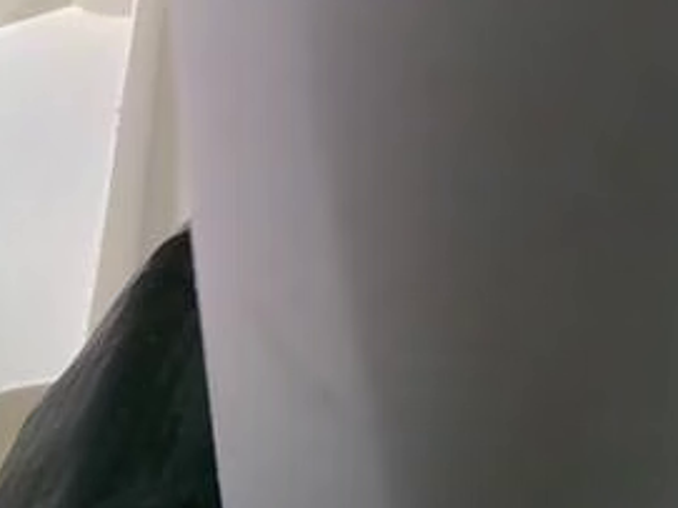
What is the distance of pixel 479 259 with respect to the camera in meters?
0.05

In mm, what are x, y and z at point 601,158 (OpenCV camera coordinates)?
(12, -5, 47)

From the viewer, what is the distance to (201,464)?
6.3 cm

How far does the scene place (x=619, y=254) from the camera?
0.163 ft

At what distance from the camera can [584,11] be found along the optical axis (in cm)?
4.3

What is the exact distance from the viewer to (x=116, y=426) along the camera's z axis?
0.06 meters

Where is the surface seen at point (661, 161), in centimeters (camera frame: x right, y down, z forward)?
(1.5, -0.4, 4.7)

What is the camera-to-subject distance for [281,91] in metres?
0.05

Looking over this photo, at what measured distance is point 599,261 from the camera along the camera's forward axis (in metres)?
0.05

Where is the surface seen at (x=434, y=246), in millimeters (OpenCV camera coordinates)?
(5, 0, 51)

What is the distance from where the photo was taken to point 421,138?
0.158 feet

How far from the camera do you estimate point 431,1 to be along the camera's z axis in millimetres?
45
